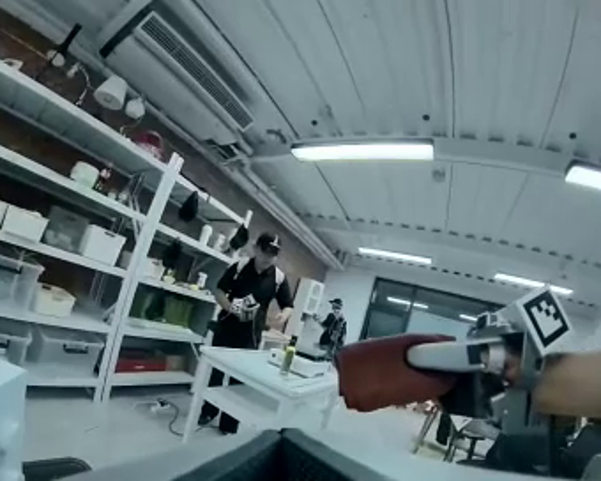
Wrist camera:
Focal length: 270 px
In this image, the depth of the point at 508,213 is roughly 2.72 metres.
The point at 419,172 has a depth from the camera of 2.75 metres.
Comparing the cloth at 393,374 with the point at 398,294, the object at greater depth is the point at 398,294.
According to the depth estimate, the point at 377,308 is 5.42 metres from the camera.
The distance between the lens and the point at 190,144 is 2.70 metres.
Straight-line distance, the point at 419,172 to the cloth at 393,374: 2.89 metres.
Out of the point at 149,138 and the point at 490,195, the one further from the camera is the point at 490,195.
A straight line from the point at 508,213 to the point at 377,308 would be 3.32 metres long.
